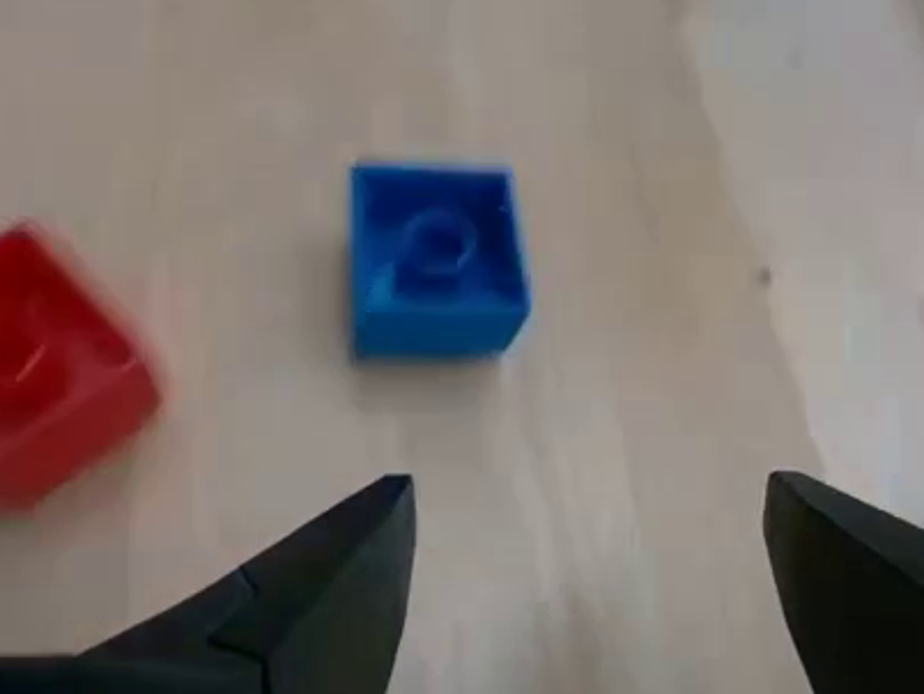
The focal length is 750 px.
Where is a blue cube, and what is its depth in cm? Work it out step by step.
Location: (437, 276)
Edge pixels: (440, 168), (440, 357)
Size in pixels = 357 - 168 = 189 px
Physical size ≈ 3.7 cm
Depth = focal length · physical size / size in pixels = 750 · 3.7 / 189 = 14.7 cm
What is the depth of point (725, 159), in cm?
20.1
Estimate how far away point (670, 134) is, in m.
0.200
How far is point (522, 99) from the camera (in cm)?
19.1
